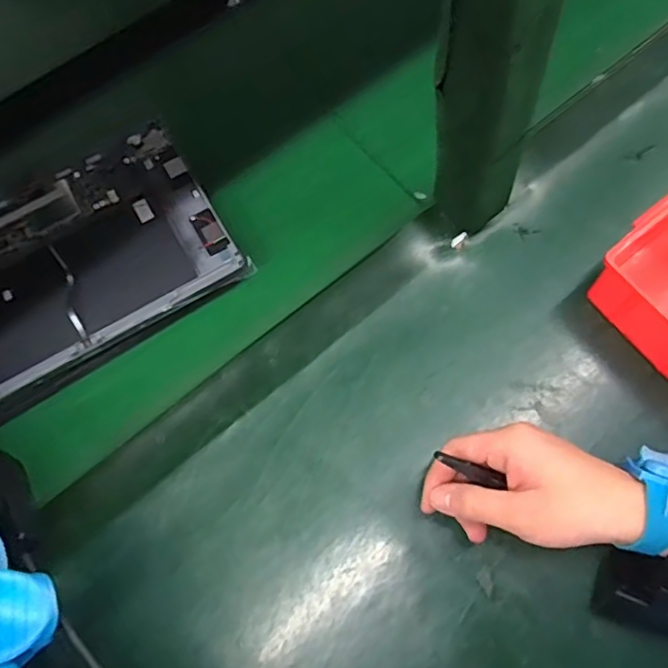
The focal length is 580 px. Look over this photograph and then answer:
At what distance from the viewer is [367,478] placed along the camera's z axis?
16.00 inches

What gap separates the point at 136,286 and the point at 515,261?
292mm

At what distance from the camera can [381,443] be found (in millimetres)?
413

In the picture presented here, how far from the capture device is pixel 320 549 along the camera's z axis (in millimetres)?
399

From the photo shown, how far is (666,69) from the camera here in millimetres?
486

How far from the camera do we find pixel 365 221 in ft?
1.633

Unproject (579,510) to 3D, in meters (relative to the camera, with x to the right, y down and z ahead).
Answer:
(0.141, 0.101, 0.323)

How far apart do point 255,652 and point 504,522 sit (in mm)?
184

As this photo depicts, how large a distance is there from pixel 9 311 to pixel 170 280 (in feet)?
0.399

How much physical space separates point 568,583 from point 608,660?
52 millimetres

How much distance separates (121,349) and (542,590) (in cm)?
33.9

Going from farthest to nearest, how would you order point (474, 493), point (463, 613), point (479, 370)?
point (479, 370)
point (463, 613)
point (474, 493)

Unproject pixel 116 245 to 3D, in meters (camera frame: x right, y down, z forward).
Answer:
(-0.167, -0.069, 0.473)

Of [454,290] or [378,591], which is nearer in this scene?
[378,591]

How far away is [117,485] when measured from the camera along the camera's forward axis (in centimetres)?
43.4

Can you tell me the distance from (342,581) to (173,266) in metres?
0.260

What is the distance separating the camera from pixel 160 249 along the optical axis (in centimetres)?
46.8

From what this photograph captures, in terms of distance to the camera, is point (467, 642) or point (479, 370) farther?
point (479, 370)

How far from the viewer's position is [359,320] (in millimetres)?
448

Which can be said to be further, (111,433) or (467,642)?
(111,433)

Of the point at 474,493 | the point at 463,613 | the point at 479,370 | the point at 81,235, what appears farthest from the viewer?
the point at 81,235

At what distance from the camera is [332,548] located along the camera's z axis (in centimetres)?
39.8

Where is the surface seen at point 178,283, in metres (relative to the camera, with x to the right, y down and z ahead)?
(-0.116, -0.039, 0.455)
